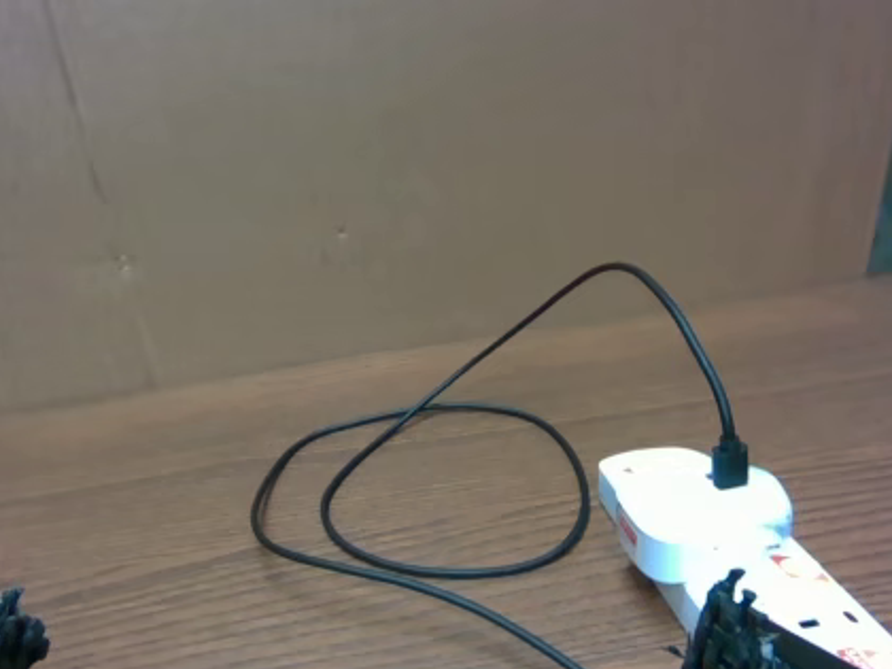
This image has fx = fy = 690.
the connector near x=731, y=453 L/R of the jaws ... Right.
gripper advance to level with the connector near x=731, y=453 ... 18.5 centimeters.
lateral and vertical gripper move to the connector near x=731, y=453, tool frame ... 15.9 centimeters to the right; 8.0 centimeters down.
